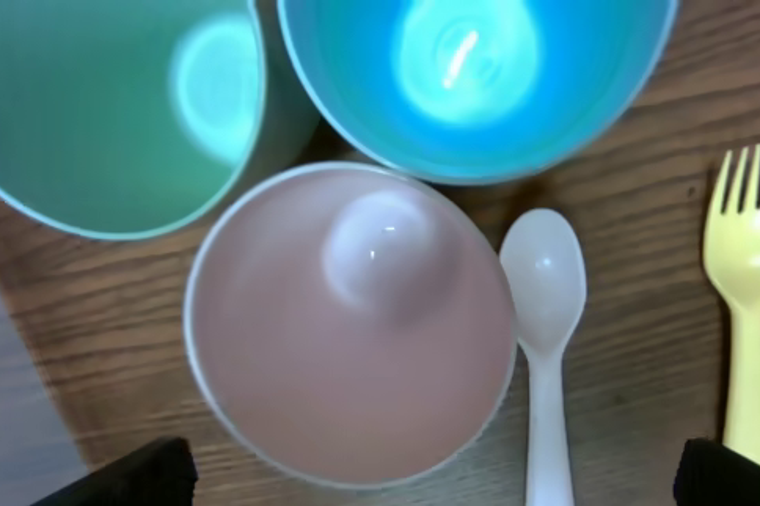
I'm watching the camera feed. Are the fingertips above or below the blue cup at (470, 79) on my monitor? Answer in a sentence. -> The fingertips appear below the blue cup at (470, 79) in the photo.
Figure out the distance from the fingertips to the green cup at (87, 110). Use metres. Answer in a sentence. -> The green cup at (87, 110) sits 0.129 metres from the gripper's fingertips.
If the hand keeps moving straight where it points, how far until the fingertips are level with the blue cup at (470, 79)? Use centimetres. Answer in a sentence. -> Depth-wise, along the approach, the blue cup at (470, 79) lies in front of the fingers by 11.7 centimetres.
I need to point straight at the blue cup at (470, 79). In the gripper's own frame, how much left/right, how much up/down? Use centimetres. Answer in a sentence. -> The sideways and vertical offset from the gripper's axis to the blue cup at (470, 79) is 1.4 centimetres right and 6.1 centimetres up.
